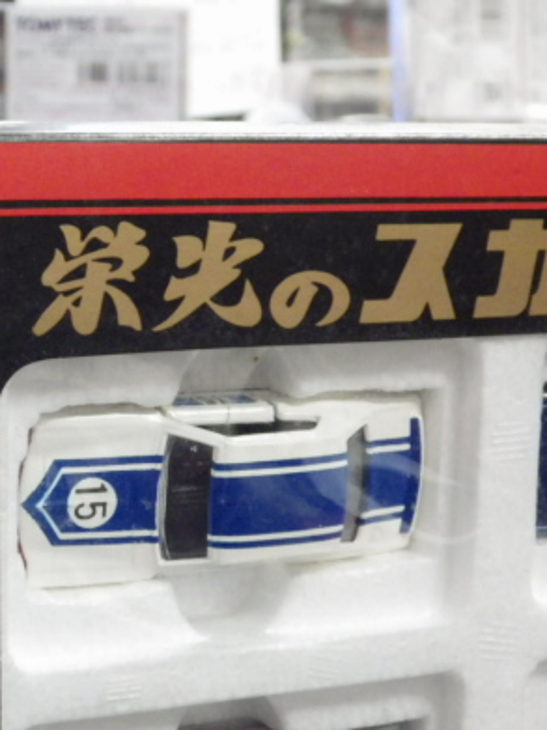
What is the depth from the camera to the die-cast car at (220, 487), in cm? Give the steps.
Opposite edges: (20, 505), (422, 459)
True size across the view ≈ 6.4 cm
Size in the image = √((422 − 20)² + (505 − 459)²) = 405 px
Focal length ≈ 2040 px
Depth = focal length × true size / size in the image = 2040 × 6.4 / 405 = 32.2 cm
